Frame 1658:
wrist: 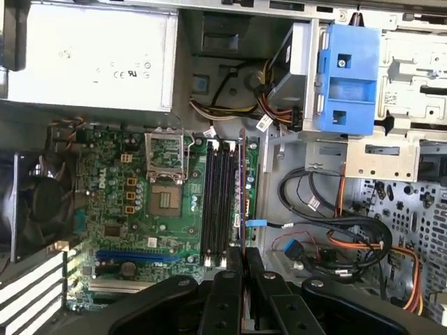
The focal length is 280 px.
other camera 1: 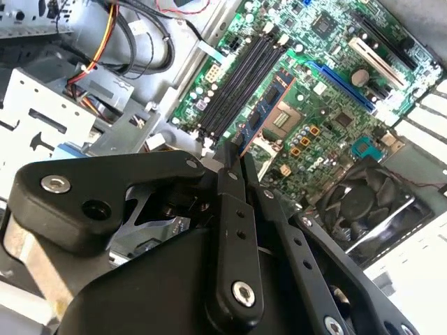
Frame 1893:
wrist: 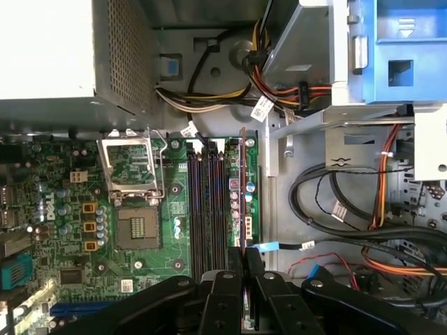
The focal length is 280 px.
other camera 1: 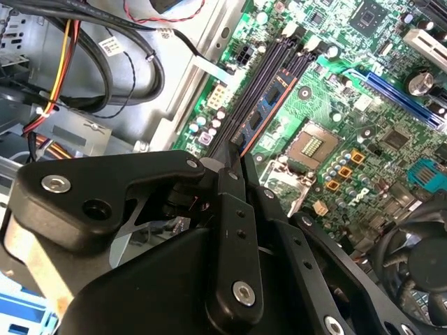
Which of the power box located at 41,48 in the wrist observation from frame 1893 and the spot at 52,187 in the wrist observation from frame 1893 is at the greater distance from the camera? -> The spot at 52,187 in the wrist observation from frame 1893 sits farther back.
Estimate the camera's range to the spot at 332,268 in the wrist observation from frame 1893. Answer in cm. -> Close to 28.6 cm.
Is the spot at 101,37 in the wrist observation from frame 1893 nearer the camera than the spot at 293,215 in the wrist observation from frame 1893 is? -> yes
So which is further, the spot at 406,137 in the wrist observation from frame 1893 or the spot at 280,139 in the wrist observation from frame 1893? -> Looks like the spot at 280,139 in the wrist observation from frame 1893.
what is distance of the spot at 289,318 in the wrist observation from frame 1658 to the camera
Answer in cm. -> 8.0 cm.
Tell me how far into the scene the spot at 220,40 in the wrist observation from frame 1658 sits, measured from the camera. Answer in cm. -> 22.1 cm.
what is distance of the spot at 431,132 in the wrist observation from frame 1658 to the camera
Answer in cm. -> It's 22.3 cm away.
